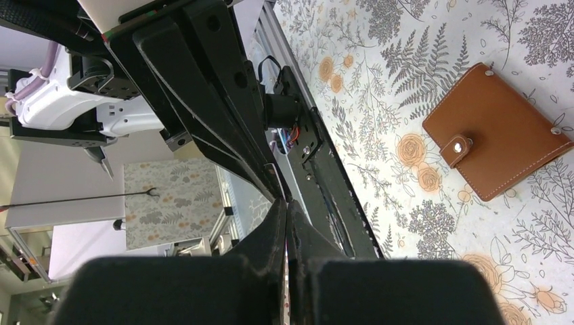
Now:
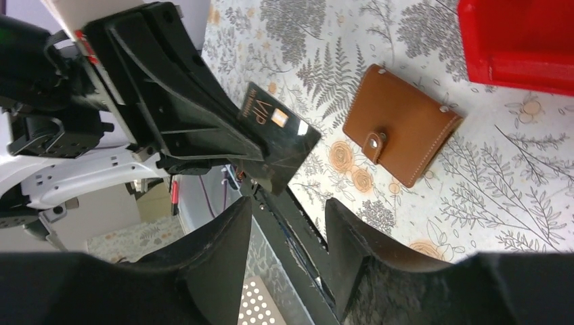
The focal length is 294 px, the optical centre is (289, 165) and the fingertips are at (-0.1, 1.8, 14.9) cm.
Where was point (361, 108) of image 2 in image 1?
[452, 107]
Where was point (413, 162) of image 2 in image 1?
[499, 177]
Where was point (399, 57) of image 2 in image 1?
[513, 60]
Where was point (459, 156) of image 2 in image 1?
[556, 183]
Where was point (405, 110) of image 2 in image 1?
[505, 120]
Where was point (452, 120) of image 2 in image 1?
[563, 146]
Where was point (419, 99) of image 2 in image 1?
[527, 113]
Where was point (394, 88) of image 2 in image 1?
[499, 94]
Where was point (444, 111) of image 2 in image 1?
[555, 133]
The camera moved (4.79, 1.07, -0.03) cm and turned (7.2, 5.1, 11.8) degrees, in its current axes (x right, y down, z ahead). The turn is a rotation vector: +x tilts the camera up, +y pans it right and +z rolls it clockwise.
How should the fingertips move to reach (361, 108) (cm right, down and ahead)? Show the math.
In image 1: (452, 107)
Lens distortion: small
Without the rotation = (452, 107) rotated by (-7.2, -5.1, -11.8) degrees = (406, 119)
Disparity in x = 406 − 361 = 45 px
Pixels from centre = 406 − 289 = 117 px
Depth = (focal length × move right − pixels from centre × move ahead) / disparity = (294 × 4.79 − 117 × (-0.03)) / 45 = (1408.26 − (-3.51)) / 45 = 1411.77 / 45 = 31.4 cm
Right of the camera = (x − centre x) × depth / focal length = (361 − 289) × 31.4 / 294 = 7.7 cm
Down from the camera = (y − centre y) × depth / focal length = (108 − 165) × 31.4 / 294 = -6.1 cm
From the fingertips = (right, down, depth) − fingertips = (7.7, -6.1, 31.4) − (-0.1, 1.8, 14.9) = (7.8, -7.9, 16.5) cm
Between the fingers? no
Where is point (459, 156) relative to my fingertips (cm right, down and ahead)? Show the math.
In image 1: (556, 183)
Lens distortion: small
Without the rotation = (556, 183) rotated by (-7.2, -5.1, -11.8) degrees = (515, 169)
Disparity in x = 515 − 459 = 56 px
Pixels from centre = 515 − 289 = 226 px
Depth = (focal length × move right − pixels from centre × move ahead) / disparity = (294 × 4.79 − 226 × (-0.03)) / 56 = (1408.26 − (-6.78)) / 56 = 1415.04 / 56 = 25.3 cm
Right of the camera ≈ 14.8 cm
Down from the camera ≈ -0.9 cm
From the fingertips = (right, down, depth) − fingertips = (14.8, -0.9, 25.3) − (-0.1, 1.8, 14.9) = (14.9, -2.7, 10.4) cm
Between the fingers? no
